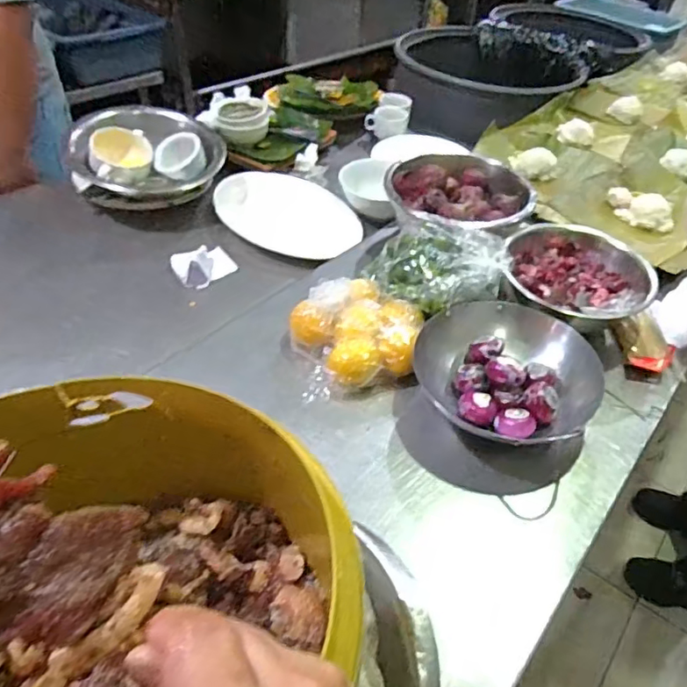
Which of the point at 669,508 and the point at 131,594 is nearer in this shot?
the point at 131,594

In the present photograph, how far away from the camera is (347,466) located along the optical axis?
27.41 inches

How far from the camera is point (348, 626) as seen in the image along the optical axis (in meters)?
0.27

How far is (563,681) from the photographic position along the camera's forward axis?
1271 millimetres

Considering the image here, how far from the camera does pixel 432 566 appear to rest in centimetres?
60.1

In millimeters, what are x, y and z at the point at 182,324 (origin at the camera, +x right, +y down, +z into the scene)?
(-258, -32, 994)

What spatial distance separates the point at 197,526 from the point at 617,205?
1103 mm

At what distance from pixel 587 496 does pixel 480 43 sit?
1798 mm

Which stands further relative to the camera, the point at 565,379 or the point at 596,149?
the point at 596,149

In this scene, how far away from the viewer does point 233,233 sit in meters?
1.19

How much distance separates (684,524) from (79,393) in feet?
4.96

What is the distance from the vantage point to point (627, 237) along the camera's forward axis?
41.69 inches

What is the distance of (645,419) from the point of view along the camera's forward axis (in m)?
0.74

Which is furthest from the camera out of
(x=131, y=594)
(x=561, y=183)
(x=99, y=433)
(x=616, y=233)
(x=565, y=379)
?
(x=561, y=183)

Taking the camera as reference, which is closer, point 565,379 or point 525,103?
point 565,379

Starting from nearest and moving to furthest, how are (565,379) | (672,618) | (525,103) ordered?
(565,379), (672,618), (525,103)

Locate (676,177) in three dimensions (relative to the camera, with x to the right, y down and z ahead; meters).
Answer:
(0.798, -0.400, 1.228)

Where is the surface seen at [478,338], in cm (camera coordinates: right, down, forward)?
(20.3, -0.9, 80.1)

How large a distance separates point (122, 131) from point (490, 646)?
1.17m

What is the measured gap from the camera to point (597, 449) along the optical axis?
2.318 ft

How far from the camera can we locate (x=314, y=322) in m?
0.82

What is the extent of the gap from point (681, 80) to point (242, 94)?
1.49 metres

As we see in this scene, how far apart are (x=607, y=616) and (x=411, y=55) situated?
1803mm
